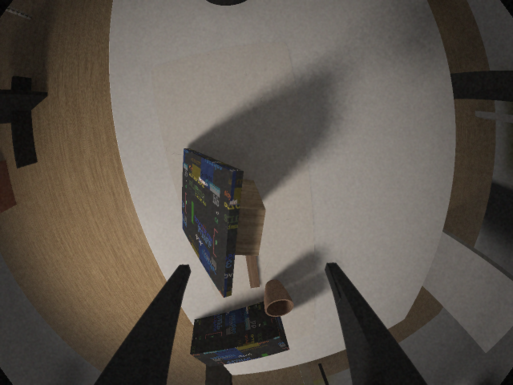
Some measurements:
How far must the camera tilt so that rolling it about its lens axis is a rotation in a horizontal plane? 19 degrees
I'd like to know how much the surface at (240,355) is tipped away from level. 0 degrees
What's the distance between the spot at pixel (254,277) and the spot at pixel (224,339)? 5.9 in
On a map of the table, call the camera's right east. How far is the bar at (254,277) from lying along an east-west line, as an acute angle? 85 degrees
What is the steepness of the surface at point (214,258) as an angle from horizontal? 62 degrees
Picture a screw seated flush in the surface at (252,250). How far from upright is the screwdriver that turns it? 0 degrees
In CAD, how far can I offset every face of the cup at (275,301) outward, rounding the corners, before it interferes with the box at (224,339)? 0.7 in
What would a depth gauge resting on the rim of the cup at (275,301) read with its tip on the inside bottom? 2.2 in
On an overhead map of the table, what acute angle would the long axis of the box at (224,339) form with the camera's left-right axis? 21 degrees
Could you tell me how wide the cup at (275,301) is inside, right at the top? 1.8 in
